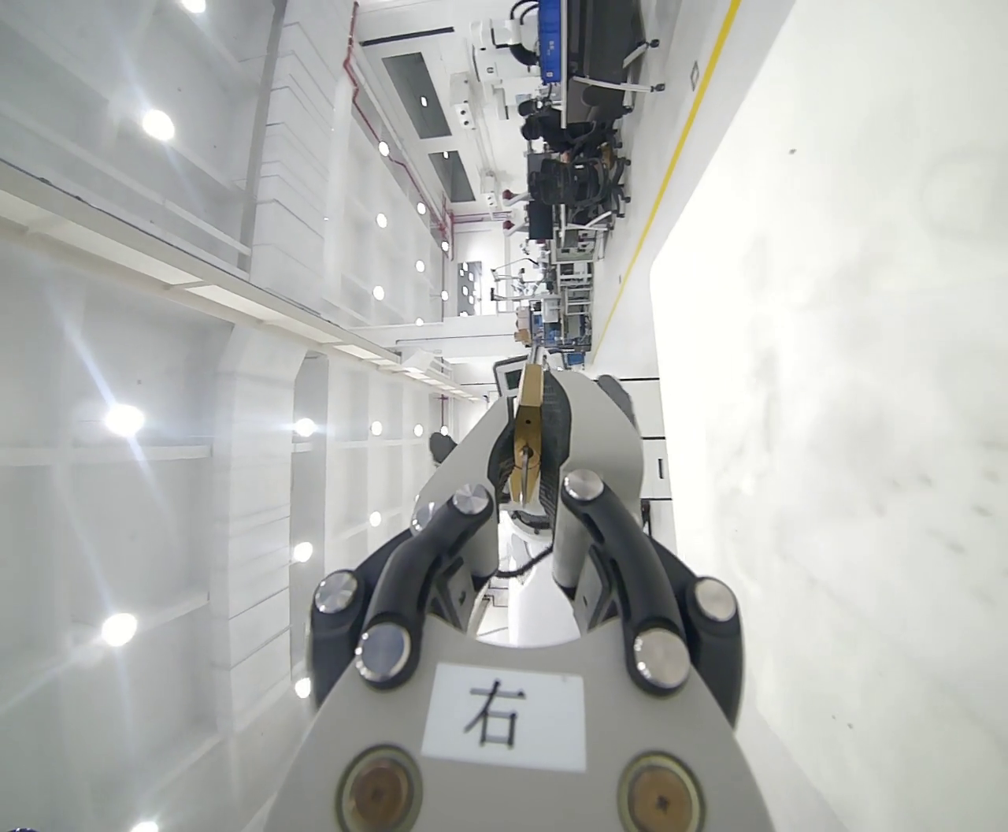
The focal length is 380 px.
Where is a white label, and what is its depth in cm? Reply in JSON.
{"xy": [484, 715], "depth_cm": 6.0}
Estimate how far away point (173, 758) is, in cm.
306.6
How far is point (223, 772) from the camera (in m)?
3.49
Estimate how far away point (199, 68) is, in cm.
355.5
